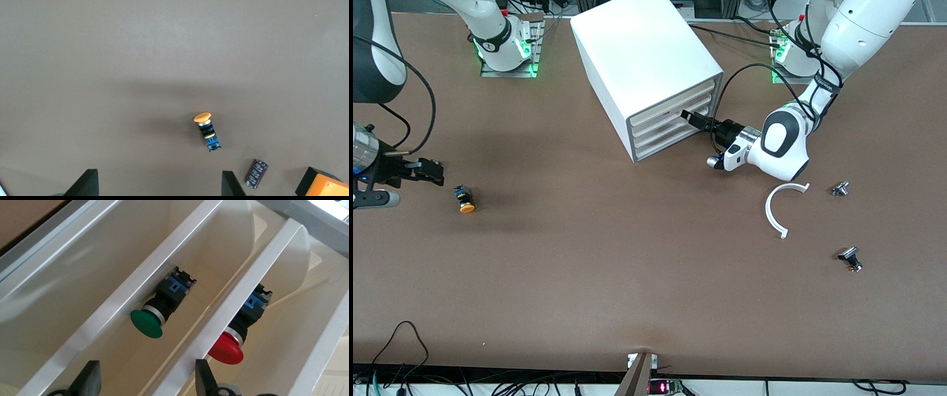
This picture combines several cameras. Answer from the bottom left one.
For the red-capped button at 226,348, what's the left/right correction for the gripper? -> Right by 6.5 cm
How much more must the gripper move forward for its fingers to be level with the red-capped button at 226,348? -> 2.9 cm
